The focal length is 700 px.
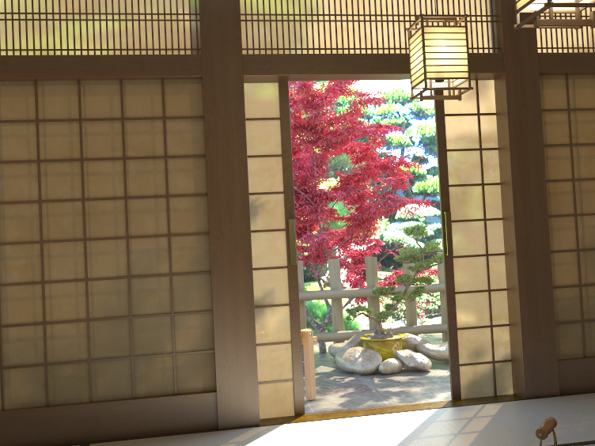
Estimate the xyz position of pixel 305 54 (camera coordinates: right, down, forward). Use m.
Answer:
(0.05, -1.10, 4.56)

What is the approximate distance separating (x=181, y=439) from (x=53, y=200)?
1655mm

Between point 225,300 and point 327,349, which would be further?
point 327,349

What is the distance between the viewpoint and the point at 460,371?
4847 millimetres

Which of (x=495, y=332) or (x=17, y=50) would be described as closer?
(x=17, y=50)

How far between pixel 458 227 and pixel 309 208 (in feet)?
9.43

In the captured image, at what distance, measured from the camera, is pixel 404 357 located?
20.8ft

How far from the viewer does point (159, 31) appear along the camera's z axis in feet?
14.8

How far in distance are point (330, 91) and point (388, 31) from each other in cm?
218

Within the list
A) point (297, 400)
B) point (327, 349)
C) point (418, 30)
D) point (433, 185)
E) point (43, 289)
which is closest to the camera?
point (418, 30)

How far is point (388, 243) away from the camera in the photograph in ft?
36.6

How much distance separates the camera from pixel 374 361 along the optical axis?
6.34 metres

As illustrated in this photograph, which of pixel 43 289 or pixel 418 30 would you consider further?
pixel 43 289

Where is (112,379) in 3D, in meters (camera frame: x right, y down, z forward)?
(-1.14, 0.97, 4.44)

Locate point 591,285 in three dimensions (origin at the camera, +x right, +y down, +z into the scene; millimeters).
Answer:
(2075, 439, 4867)

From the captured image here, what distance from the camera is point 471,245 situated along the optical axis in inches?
192

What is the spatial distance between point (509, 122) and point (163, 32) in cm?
238

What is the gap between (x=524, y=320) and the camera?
471 centimetres

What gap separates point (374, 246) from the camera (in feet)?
28.6

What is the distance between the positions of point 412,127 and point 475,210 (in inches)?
255

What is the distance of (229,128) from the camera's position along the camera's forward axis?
448 centimetres

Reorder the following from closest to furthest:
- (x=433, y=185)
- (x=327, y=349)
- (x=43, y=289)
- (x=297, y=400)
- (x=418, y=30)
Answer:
(x=418, y=30)
(x=43, y=289)
(x=297, y=400)
(x=327, y=349)
(x=433, y=185)

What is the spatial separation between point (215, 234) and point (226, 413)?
1.12 metres
